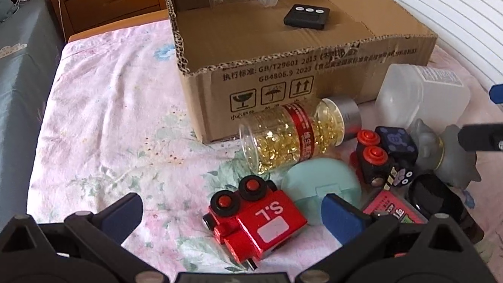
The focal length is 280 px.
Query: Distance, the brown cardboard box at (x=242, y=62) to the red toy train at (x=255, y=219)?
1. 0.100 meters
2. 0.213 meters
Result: 1
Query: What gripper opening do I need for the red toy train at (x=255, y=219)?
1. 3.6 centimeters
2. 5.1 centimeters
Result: 2
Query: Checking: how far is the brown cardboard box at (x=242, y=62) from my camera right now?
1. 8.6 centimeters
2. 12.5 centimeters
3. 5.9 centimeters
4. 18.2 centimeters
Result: 4
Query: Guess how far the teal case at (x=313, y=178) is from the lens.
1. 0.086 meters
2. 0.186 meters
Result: 2
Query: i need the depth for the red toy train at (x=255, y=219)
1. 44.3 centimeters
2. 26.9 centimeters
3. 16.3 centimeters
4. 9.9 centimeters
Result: 3
